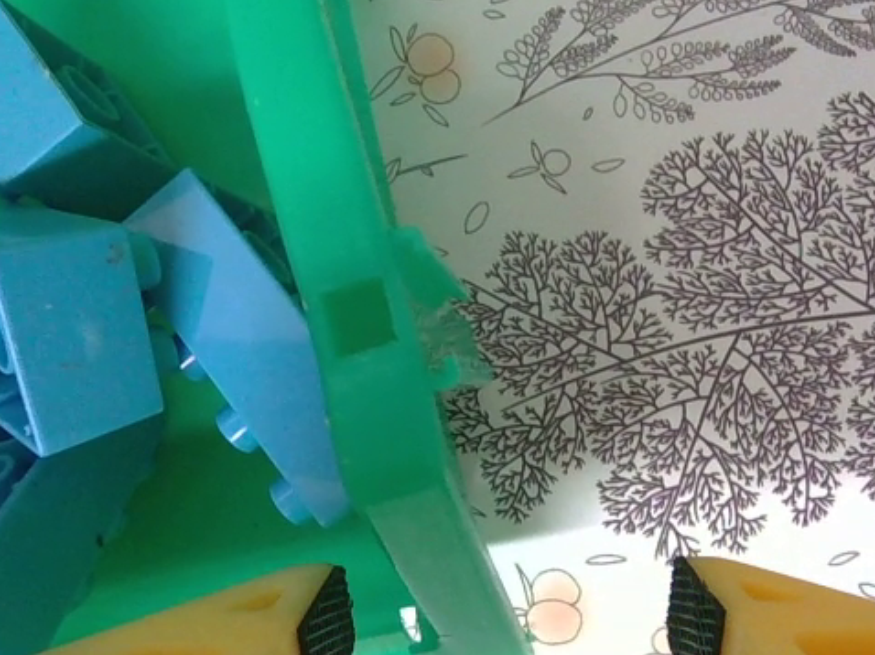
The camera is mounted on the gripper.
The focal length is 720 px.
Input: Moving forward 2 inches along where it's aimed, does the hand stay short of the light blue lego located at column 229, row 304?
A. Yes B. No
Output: B.
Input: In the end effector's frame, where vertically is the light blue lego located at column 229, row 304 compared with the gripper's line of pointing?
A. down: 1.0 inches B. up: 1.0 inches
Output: B.
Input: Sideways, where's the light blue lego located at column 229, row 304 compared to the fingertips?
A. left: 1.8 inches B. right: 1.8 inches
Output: A.
